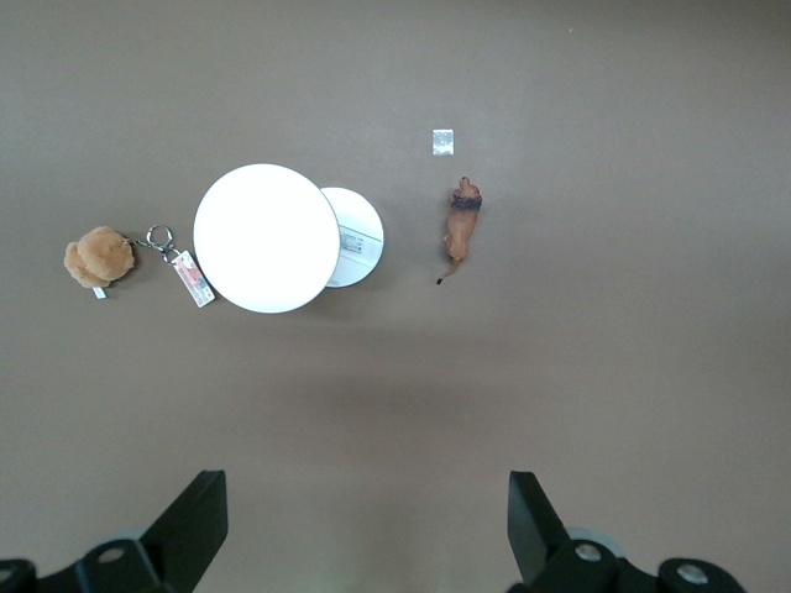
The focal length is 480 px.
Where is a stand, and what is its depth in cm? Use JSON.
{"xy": [286, 237], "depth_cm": 37.3}
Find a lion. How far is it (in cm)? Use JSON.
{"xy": [462, 226], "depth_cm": 54.1}
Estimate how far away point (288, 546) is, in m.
0.667
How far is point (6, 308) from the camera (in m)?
0.612
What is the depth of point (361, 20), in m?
0.550
